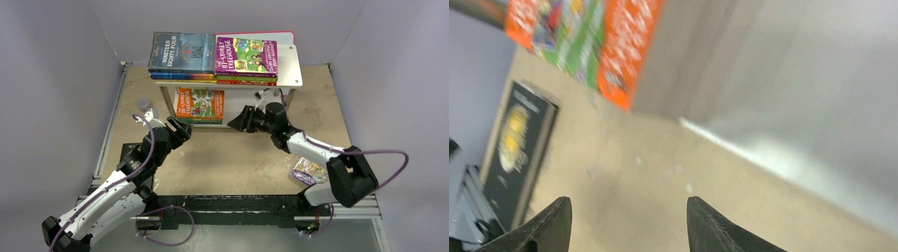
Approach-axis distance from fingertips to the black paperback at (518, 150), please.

27.2 centimeters.

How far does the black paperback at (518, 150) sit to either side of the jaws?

Left 18.0 centimeters.

